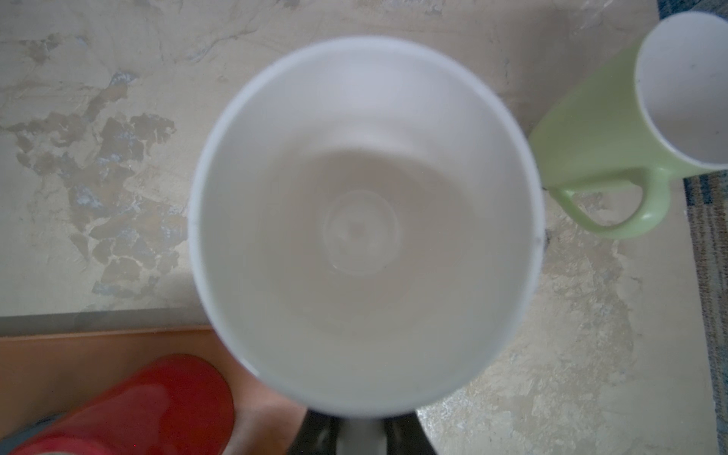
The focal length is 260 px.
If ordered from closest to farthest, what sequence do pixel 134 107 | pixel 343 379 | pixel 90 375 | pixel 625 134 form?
1. pixel 343 379
2. pixel 625 134
3. pixel 90 375
4. pixel 134 107

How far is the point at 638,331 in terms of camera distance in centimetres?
22.7

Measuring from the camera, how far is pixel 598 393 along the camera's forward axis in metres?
0.220

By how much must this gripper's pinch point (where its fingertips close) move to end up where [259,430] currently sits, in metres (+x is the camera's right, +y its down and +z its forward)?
(-0.078, 0.101, 0.106)

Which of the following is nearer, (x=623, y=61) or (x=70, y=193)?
(x=623, y=61)

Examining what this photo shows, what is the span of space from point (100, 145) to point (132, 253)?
9.2 centimetres

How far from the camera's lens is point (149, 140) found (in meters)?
0.219

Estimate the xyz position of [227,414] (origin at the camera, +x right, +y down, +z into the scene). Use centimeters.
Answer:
(-9.9, 13.5, 19.2)

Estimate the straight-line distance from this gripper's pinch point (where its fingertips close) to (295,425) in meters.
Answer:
0.154

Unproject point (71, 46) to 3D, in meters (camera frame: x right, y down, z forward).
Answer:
(-0.253, -0.146, 0.224)

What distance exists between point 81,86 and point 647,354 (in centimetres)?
54.1

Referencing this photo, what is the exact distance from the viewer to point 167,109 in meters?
0.222

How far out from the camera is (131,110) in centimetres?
22.1

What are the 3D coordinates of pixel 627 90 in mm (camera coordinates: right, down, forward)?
(143, -67, 136)

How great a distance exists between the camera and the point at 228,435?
7.64 inches

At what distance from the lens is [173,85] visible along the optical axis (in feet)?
0.738

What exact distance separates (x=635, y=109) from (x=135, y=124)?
35.0cm

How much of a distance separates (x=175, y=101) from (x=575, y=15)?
1.278ft

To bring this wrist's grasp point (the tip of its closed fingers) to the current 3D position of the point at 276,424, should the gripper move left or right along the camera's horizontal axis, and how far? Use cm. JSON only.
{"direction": "left", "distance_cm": 6.4}

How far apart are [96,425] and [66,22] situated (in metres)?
0.308

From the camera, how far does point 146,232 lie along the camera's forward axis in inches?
8.33

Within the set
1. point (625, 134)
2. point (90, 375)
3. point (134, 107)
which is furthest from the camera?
point (134, 107)

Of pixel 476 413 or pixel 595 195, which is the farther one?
pixel 595 195

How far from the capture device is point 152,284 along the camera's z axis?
0.683ft

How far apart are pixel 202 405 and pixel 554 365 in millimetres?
279

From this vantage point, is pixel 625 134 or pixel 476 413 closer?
pixel 625 134

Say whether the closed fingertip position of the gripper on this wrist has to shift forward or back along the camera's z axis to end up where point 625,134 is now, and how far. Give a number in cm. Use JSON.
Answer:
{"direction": "forward", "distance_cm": 4.7}
